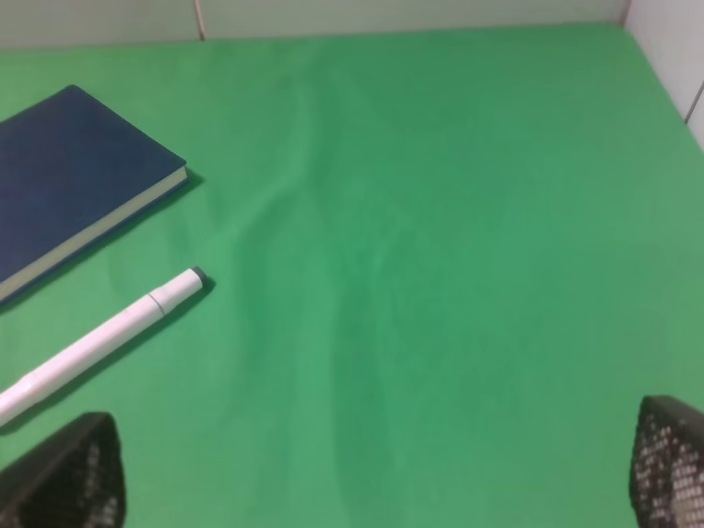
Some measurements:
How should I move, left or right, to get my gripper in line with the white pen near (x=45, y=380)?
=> left
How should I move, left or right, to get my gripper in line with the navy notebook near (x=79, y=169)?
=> left
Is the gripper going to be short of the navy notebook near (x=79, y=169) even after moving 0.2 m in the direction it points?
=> Yes
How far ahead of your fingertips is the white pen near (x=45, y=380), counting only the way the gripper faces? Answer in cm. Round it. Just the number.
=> 24
